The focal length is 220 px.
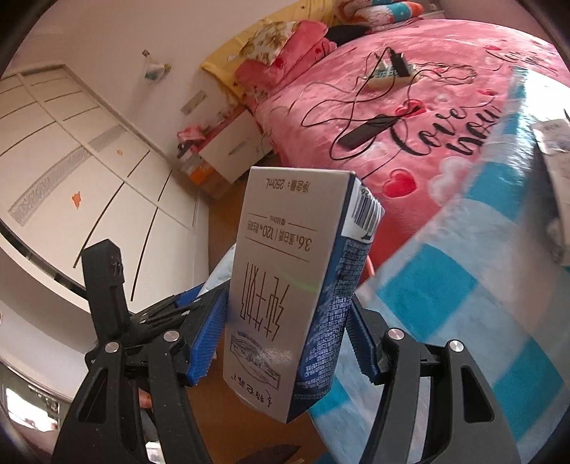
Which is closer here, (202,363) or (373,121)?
(202,363)

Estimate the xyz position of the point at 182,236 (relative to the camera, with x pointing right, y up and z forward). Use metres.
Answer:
(-0.726, -0.003, 1.399)

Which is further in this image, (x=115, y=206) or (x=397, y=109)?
(x=115, y=206)

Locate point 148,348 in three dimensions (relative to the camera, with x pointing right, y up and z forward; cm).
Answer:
(-5.5, -4.4, 6.6)

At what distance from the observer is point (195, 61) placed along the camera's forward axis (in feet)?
4.33

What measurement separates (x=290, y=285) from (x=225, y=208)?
176.4cm

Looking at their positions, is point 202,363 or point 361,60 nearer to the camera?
point 202,363

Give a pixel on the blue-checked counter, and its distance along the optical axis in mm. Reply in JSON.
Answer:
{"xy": [445, 296], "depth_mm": 112}

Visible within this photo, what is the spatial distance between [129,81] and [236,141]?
1.26 meters

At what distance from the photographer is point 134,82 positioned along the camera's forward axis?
122.9cm

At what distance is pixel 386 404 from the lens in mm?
43

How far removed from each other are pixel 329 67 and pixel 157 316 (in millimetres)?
1328

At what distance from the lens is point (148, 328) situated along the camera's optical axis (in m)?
0.13

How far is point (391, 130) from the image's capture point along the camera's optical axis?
1.236 ft

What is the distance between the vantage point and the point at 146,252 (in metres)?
1.02

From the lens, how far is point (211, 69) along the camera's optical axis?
136.0 cm

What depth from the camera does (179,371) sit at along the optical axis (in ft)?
0.19

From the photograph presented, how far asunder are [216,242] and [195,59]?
1614mm
